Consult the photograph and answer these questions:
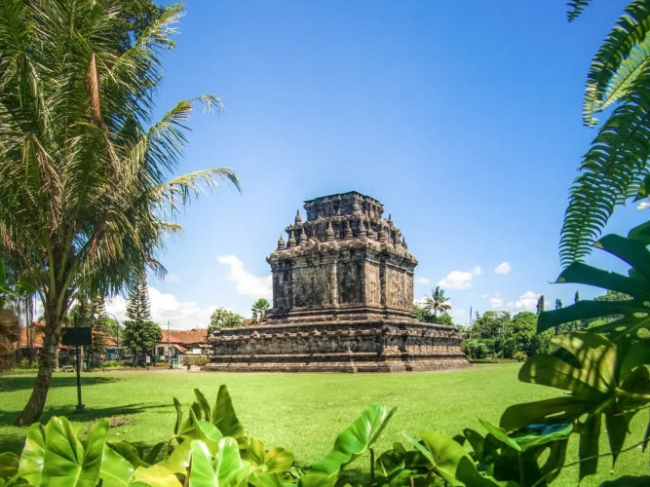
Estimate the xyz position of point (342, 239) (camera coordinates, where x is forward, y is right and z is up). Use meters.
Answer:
(24.02, 0.84, 0.21)

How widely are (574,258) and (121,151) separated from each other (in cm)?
760

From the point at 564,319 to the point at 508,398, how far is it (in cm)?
942

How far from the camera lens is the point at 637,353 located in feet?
1.96

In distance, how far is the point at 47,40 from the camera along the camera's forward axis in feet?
21.8

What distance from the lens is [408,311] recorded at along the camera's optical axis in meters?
25.8

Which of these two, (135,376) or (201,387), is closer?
(201,387)

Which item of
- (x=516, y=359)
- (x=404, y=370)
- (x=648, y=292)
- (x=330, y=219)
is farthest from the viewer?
(x=516, y=359)

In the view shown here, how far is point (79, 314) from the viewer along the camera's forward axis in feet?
33.8

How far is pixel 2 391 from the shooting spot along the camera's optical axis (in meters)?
13.0

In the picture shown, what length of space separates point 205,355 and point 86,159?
28449mm

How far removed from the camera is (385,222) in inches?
1035

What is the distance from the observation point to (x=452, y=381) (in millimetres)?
13955

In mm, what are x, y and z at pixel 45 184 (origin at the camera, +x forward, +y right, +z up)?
(6303, -3468, 731)

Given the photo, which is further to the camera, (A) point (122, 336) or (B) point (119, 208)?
(A) point (122, 336)

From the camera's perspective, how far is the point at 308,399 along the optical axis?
9840mm

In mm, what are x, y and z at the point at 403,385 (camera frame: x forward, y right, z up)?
(12675, 1985, -3564)

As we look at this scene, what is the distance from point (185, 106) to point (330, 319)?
15.7m

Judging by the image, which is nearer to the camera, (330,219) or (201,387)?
(201,387)

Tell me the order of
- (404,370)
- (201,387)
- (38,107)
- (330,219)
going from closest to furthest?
(38,107) → (201,387) → (404,370) → (330,219)

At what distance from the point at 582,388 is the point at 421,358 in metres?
21.4

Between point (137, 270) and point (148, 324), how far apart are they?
26045 millimetres

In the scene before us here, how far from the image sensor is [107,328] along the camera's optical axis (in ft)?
117
